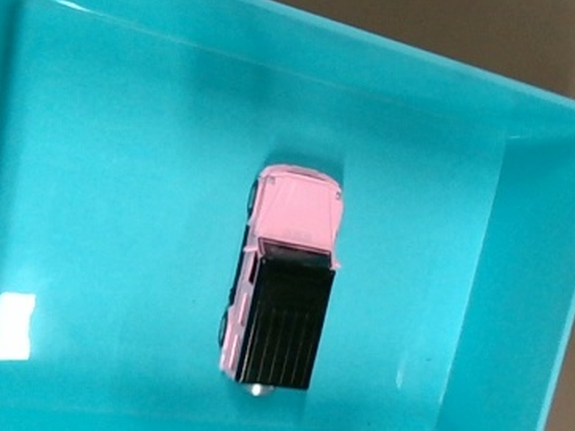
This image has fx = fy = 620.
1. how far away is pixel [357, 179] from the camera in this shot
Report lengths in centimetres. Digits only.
39.0
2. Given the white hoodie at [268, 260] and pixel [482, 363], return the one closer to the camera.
Can't see any white hoodie.
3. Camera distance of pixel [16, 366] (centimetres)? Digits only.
35.8
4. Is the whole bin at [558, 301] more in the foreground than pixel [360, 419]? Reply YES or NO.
YES.
